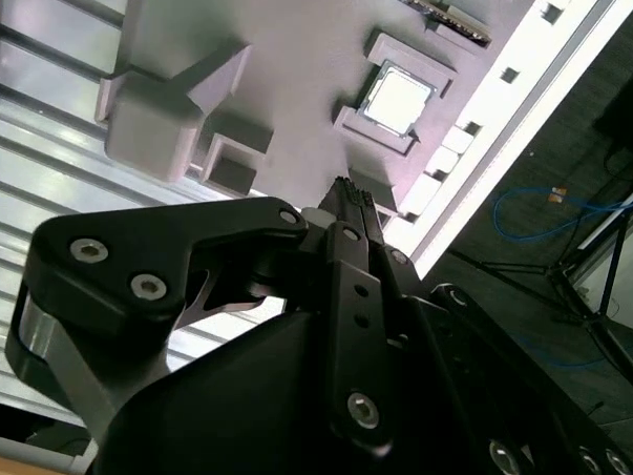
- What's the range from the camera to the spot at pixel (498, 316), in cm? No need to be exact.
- around 151 cm
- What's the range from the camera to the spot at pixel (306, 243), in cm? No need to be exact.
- around 12 cm
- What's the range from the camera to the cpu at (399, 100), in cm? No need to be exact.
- around 26 cm
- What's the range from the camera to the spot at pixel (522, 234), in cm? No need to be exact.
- around 131 cm
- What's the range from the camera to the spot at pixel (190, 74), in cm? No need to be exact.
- around 18 cm
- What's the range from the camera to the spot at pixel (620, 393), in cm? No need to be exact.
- around 173 cm
